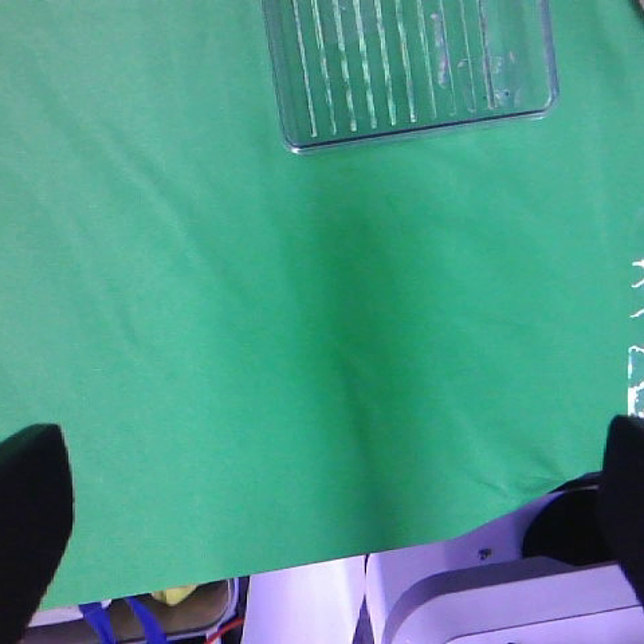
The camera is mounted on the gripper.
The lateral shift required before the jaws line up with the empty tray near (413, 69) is 1.9 inches to the right.
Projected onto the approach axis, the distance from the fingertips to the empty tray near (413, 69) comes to 11.1 inches.
